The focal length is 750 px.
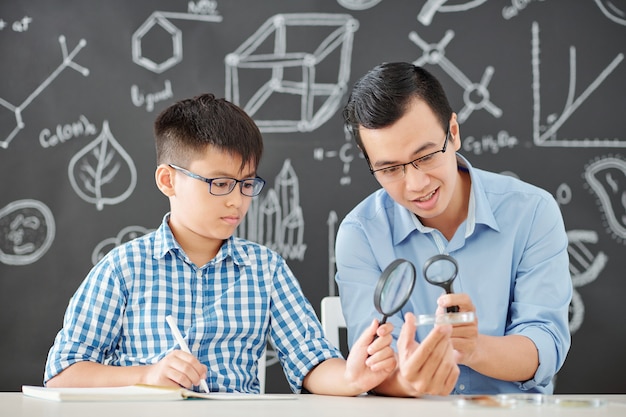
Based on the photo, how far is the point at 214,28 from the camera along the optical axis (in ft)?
11.2

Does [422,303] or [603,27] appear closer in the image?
[422,303]

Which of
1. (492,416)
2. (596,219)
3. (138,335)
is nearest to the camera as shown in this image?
(492,416)

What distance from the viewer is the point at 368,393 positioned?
186cm

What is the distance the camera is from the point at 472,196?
83.0 inches

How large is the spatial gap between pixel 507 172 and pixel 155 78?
5.37 feet

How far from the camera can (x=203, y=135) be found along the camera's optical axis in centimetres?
205

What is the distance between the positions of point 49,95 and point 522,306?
2371 millimetres

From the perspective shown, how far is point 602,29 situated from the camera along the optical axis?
340cm

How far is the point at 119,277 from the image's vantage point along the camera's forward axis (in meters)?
1.94

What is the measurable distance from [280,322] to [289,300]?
0.21 feet

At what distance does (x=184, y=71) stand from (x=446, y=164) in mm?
1791

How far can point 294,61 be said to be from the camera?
135 inches

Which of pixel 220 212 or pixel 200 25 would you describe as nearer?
pixel 220 212

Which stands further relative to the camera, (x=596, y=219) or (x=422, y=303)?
(x=596, y=219)

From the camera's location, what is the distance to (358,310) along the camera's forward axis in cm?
200

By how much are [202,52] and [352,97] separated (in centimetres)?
154

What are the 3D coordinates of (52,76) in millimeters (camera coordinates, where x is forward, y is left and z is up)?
(3391, 1175, 596)

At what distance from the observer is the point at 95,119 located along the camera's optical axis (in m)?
3.38

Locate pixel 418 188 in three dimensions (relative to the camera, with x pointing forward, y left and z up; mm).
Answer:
(1925, -270, 51)

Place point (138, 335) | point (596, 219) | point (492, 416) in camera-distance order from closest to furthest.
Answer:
point (492, 416) → point (138, 335) → point (596, 219)

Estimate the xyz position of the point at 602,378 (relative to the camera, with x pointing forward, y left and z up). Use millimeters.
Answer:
(3219, -1240, -728)

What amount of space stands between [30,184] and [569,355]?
2.48 metres
